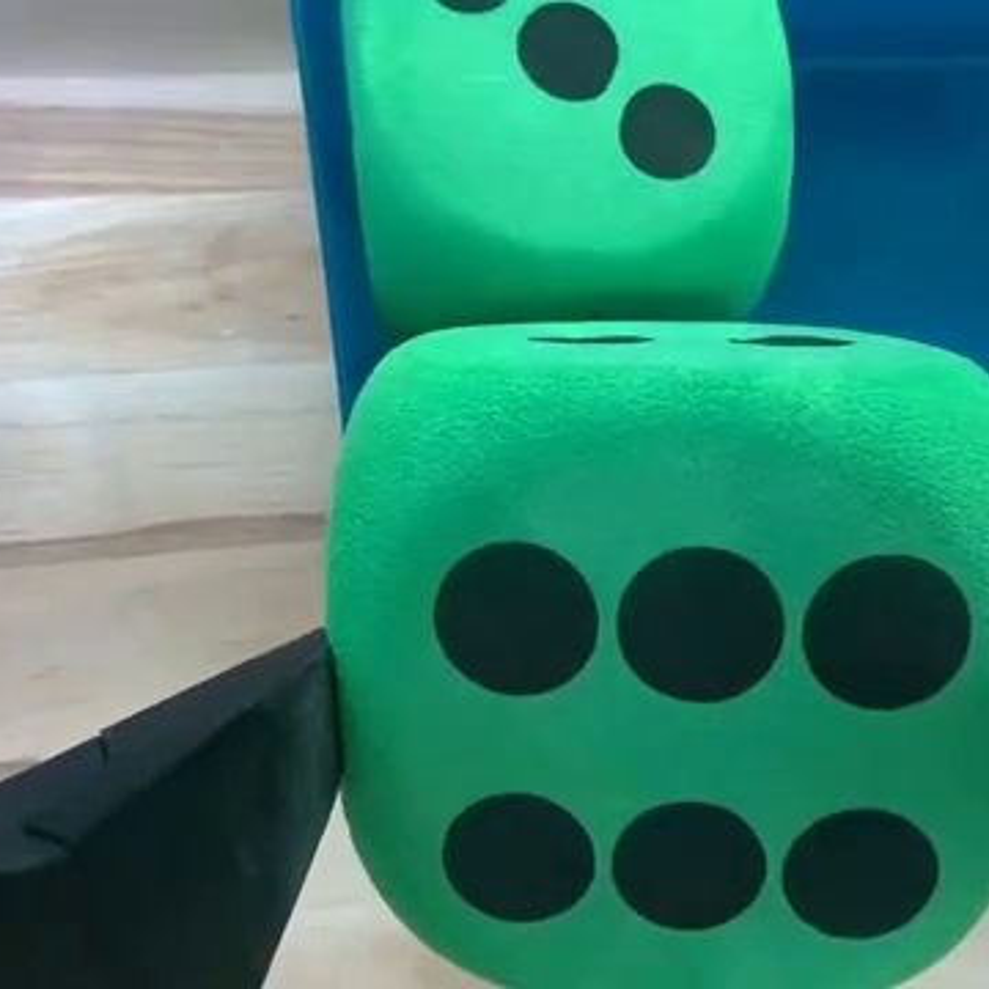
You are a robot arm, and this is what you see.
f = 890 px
If a curtain were drawn across the photo starting from the left edge, would the green die at 688,575 be hidden before the centre is? no
Would someone who claims the green die at 688,575 lies right of the image centre be mistaken? no
